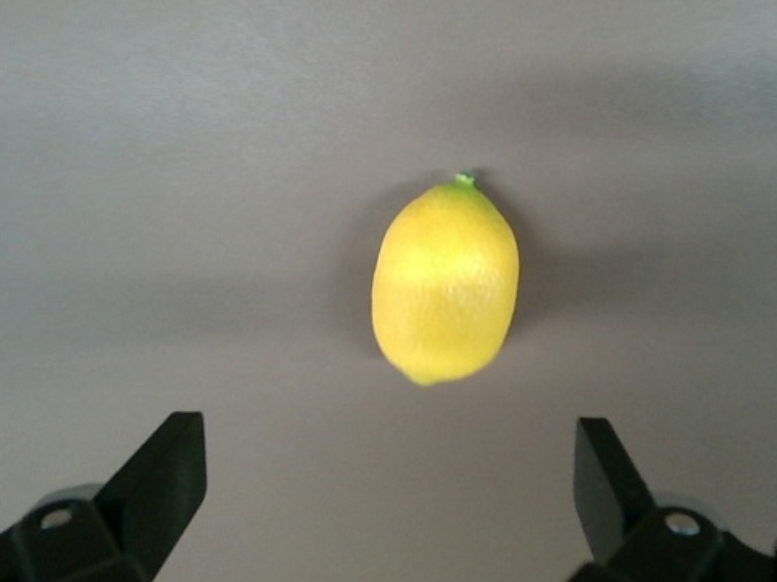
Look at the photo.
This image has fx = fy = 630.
Question: If I want the fingers aimed exactly at the lemon at 444,283, how do I shift them without going forward?
Answer: Right: 0.016 m / up: 0.025 m.

Question: How far should the end effector advance along its axis to be level with the lemon at 444,283?
Answer: 0.090 m.

